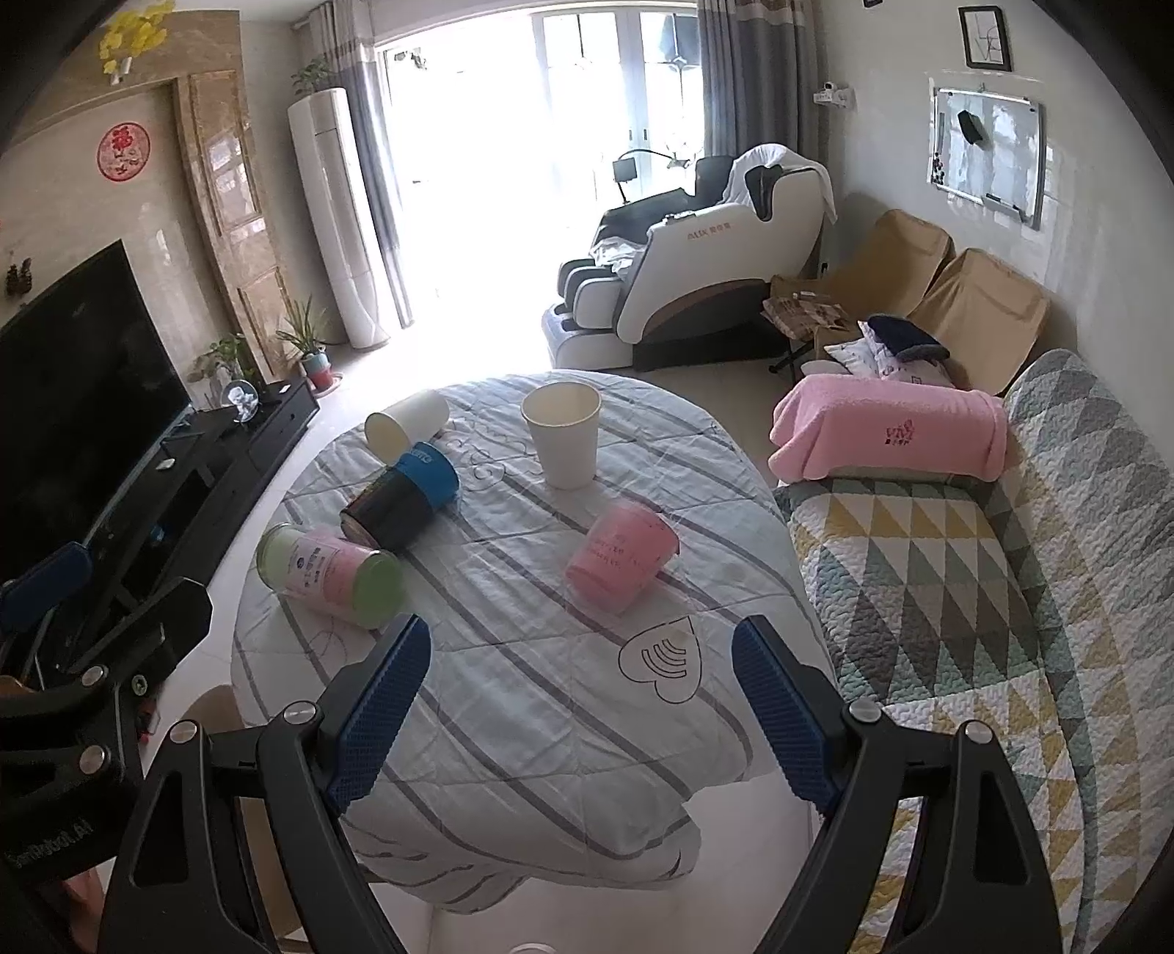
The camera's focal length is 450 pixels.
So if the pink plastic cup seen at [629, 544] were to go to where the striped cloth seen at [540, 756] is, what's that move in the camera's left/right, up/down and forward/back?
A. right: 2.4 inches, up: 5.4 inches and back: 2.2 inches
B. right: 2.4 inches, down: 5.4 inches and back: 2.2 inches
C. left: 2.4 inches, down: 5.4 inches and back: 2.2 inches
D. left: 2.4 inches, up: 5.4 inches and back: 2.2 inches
C
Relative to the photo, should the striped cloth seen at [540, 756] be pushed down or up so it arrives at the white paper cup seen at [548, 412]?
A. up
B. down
A
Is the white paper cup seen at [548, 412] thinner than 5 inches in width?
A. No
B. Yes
B
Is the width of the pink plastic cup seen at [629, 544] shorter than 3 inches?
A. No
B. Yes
B
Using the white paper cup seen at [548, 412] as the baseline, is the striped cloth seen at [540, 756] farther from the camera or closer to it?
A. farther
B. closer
B
